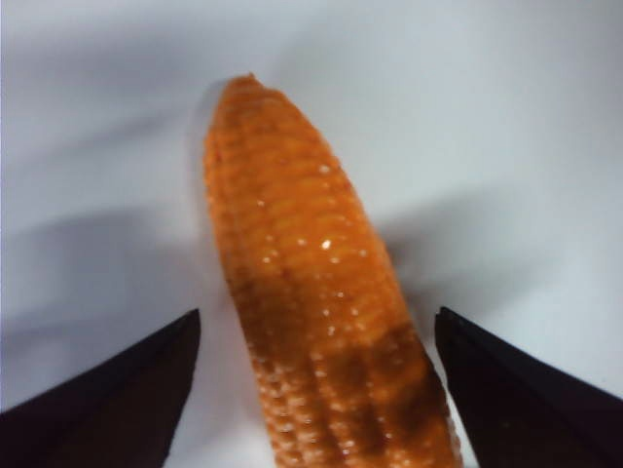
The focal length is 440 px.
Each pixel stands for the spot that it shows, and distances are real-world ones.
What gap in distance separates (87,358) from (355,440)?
92mm

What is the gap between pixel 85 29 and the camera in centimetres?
14.9

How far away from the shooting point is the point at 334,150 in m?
0.159

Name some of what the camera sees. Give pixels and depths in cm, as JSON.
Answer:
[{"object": "corn", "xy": [311, 293], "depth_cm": 10.8}]

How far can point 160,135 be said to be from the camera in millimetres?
151

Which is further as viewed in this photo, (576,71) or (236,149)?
(576,71)

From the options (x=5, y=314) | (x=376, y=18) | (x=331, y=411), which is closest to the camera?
(x=331, y=411)

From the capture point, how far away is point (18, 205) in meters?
0.143

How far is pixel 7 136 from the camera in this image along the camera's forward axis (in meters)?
0.144

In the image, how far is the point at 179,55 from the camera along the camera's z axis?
15.3 centimetres

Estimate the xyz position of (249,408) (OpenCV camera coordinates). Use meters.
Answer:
(-0.023, 0.059, 0.150)

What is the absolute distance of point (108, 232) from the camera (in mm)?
147

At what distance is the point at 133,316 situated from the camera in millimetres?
146

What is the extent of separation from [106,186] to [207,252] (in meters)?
0.039

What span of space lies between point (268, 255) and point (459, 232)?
85 millimetres

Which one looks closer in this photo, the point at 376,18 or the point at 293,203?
the point at 293,203

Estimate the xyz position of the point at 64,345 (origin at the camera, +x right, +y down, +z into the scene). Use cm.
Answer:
(-8.2, 3.6, 14.3)

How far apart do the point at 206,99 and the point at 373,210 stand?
70mm
